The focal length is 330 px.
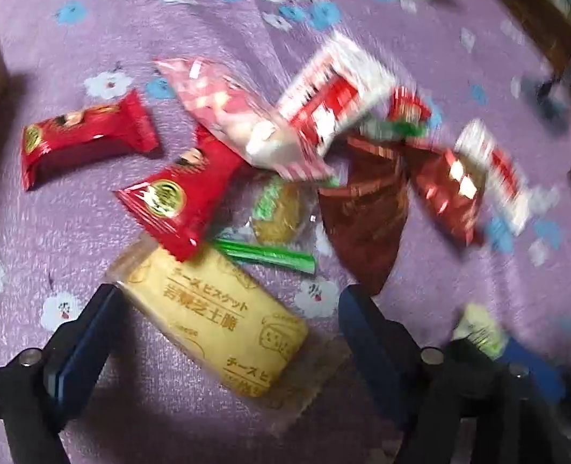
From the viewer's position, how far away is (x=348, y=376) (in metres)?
0.127

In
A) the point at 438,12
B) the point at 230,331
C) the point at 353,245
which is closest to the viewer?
the point at 230,331

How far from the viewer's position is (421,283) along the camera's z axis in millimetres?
153

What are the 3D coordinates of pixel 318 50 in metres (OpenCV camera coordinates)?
(0.026, -0.118, 0.194)

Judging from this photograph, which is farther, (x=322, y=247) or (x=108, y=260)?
(x=322, y=247)

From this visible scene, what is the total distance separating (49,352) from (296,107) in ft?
0.449

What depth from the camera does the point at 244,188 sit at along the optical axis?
14.5 centimetres

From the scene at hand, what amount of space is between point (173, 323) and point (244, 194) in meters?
0.064

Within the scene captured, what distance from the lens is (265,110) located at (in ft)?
0.435

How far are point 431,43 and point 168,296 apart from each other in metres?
0.298

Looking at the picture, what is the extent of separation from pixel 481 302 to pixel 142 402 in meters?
0.172

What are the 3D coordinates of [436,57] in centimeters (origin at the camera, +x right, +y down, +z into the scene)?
(14.0, -14.6, 24.0)

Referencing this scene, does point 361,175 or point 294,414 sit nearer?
point 294,414

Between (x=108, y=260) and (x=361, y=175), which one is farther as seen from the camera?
(x=361, y=175)

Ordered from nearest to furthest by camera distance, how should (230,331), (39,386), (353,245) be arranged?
(39,386)
(230,331)
(353,245)

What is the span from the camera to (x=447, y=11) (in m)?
0.303

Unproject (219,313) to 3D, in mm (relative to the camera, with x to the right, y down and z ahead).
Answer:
(-23, 29, 113)

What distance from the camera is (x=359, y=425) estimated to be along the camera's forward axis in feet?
0.395

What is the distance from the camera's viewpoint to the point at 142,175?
13.4 centimetres

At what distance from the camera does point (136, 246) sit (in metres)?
0.120

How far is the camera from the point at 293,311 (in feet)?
0.432

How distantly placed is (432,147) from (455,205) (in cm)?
3.2

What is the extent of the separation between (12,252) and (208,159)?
0.313 feet
